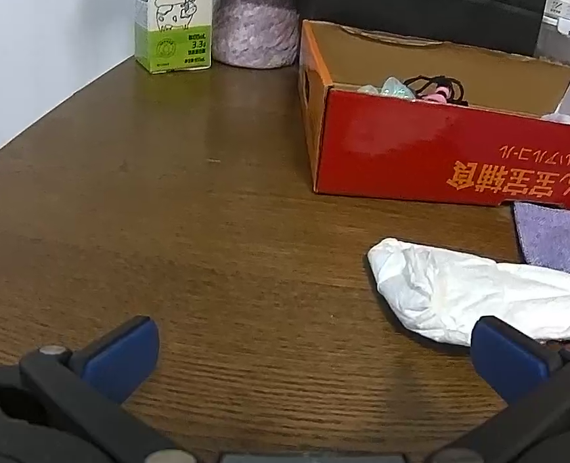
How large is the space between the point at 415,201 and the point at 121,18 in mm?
532

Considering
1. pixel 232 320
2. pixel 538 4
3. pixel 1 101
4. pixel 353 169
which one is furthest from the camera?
pixel 1 101

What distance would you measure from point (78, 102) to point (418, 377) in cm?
37.8

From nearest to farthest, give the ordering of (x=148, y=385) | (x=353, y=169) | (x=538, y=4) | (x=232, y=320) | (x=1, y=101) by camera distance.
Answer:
(x=148, y=385), (x=232, y=320), (x=353, y=169), (x=538, y=4), (x=1, y=101)

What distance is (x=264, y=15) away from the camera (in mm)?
504

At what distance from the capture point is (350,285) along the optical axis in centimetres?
24.3

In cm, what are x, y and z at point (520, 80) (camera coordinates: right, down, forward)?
(26.4, -16.8, 48.6)

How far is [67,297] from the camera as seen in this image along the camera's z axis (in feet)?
0.705

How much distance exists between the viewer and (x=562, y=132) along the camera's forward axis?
11.15 inches

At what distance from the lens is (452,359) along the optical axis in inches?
8.05

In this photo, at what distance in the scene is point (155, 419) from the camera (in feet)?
0.552

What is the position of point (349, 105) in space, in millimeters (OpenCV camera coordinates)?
(37, -73, 275)

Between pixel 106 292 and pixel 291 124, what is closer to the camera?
pixel 106 292

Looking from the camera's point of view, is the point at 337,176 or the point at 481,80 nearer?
the point at 337,176

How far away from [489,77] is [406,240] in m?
0.310

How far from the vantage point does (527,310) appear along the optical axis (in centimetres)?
19.8

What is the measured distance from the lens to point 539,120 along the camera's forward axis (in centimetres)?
27.8

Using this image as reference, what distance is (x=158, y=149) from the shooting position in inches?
13.77

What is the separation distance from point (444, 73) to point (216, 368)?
0.418m

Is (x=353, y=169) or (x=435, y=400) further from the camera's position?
(x=353, y=169)

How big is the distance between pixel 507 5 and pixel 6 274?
52.2 cm

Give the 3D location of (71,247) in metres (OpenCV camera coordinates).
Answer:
(-0.114, 0.010, 0.245)
